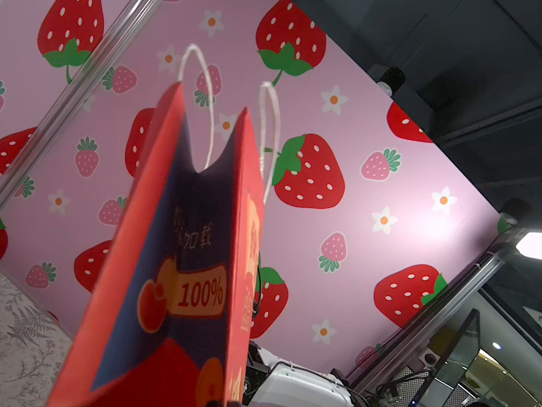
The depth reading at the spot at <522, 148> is 2.33 m.
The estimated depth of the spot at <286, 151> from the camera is 0.74 m.
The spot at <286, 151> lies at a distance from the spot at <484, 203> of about 0.45 m.
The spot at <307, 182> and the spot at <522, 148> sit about 2.26 m from each other.
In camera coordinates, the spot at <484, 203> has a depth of 0.75 m.
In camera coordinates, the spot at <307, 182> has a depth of 0.74 m.
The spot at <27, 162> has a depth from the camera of 0.72 m.
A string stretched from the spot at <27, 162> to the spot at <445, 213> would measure 1.01 m.
